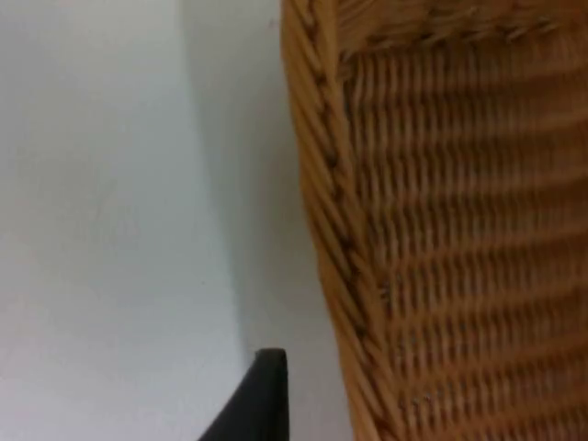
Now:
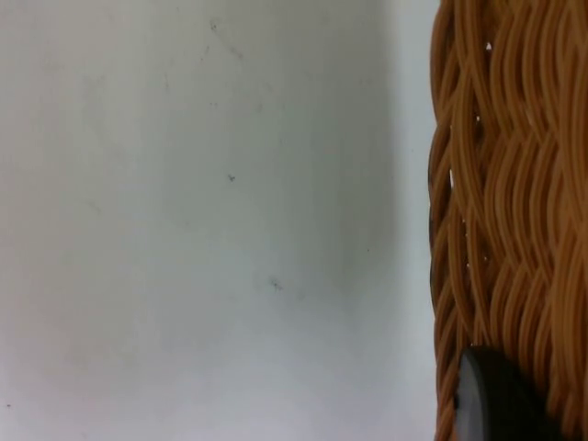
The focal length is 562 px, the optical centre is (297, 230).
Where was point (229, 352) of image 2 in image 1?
out of view
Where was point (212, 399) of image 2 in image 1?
out of view
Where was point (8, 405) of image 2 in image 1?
out of view
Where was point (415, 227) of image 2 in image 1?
out of view
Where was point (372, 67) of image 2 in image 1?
out of view
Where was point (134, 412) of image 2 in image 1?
out of view
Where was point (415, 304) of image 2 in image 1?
out of view
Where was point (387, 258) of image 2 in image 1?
out of view
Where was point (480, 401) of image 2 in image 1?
on the gripper
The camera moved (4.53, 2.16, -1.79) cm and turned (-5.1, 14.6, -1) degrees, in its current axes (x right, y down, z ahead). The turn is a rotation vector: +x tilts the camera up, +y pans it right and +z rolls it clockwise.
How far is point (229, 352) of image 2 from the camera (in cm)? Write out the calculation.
Match in image 1: out of view, so can't triangulate
Estimated depth ≈ 28.2 cm
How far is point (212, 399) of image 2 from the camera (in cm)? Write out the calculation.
Match in image 1: out of view, so can't triangulate
Estimated depth ≈ 27.8 cm
